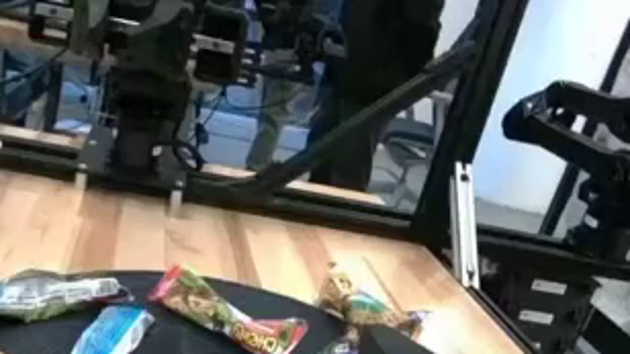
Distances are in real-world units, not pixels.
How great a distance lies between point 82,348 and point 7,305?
7.4 centimetres

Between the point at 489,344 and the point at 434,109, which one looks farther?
the point at 434,109

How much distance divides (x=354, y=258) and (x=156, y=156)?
249 millimetres

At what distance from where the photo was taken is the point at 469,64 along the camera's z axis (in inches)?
31.38

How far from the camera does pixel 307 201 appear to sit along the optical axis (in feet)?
2.709

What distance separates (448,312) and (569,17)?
11.410ft

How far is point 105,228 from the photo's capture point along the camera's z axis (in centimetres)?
61.6

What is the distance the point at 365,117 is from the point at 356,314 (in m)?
0.315

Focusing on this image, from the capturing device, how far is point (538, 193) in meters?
4.041

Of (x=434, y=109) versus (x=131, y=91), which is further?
(x=434, y=109)

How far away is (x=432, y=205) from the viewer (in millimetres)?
836

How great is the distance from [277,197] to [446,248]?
21.7 cm

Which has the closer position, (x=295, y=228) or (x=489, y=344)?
(x=489, y=344)

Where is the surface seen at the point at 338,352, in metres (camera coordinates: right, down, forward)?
(0.016, 0.127, 0.476)

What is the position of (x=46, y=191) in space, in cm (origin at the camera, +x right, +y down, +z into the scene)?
(-28.4, 1.4, 66.9)

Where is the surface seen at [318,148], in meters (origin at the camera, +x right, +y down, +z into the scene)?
(0.001, -0.031, 0.772)

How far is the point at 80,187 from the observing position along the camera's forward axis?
0.703 metres

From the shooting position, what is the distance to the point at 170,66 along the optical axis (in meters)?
0.564

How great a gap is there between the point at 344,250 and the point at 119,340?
14.74 inches

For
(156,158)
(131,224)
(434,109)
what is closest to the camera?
(131,224)

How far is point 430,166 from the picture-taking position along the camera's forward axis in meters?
0.837

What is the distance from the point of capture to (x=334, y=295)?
543 mm

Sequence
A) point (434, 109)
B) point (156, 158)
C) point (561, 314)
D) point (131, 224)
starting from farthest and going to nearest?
point (561, 314)
point (434, 109)
point (156, 158)
point (131, 224)
